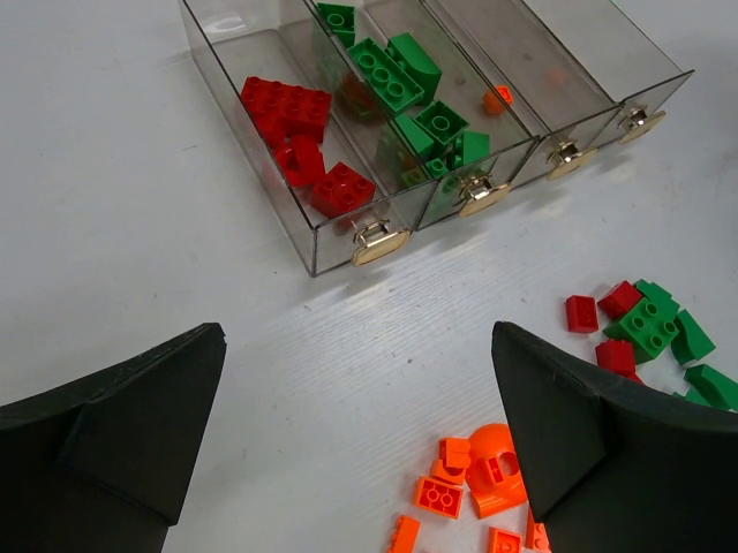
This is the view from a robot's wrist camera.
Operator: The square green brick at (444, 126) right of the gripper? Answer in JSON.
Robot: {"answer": true}
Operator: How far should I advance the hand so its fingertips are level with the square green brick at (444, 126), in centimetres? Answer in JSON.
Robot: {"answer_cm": 22.2}
